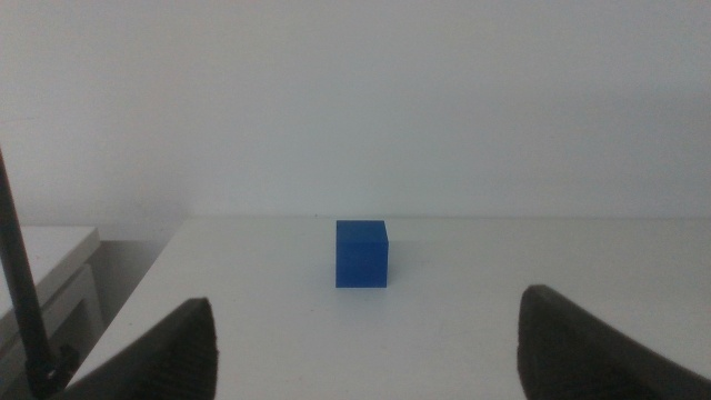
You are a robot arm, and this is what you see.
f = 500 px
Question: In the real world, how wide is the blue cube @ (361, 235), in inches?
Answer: 1.9

